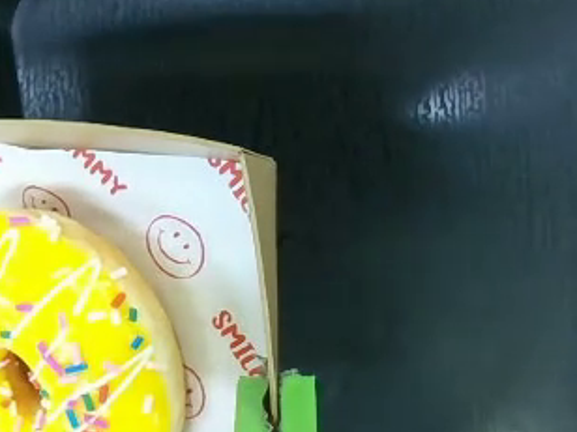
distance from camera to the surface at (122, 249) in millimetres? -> Estimated at 161 millimetres.
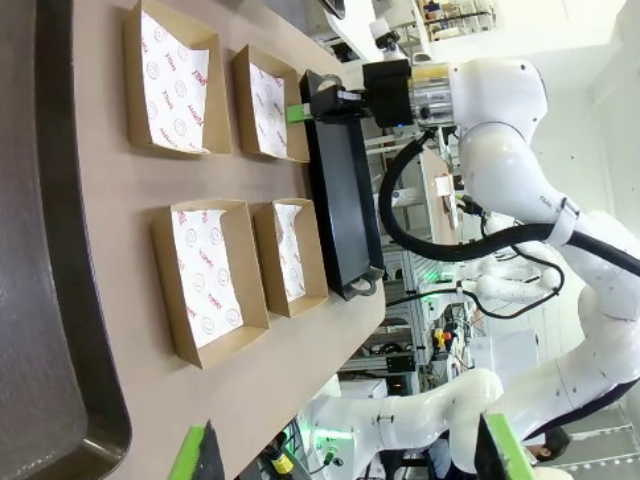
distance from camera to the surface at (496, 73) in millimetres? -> Estimated at 562 millimetres.
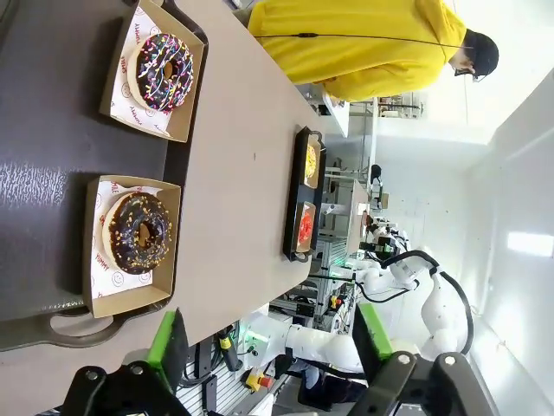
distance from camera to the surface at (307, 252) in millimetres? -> Estimated at 1003 millimetres.
